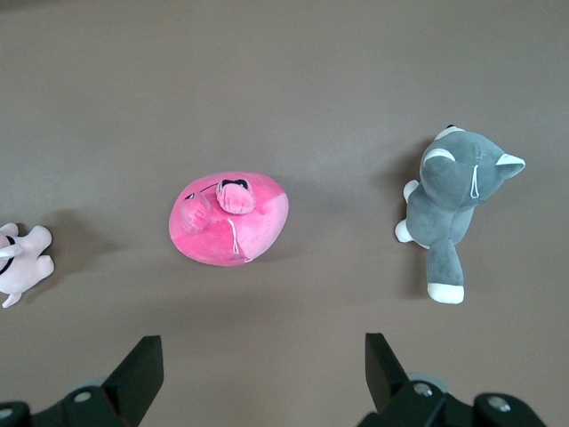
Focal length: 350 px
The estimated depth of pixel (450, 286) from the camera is 51.5 cm.
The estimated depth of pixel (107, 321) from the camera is 63.5 cm.
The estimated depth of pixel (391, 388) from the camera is 11.3 cm.
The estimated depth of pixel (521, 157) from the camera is 61.9 cm.
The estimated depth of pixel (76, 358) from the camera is 63.7 cm.
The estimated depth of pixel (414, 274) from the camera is 63.0 cm.
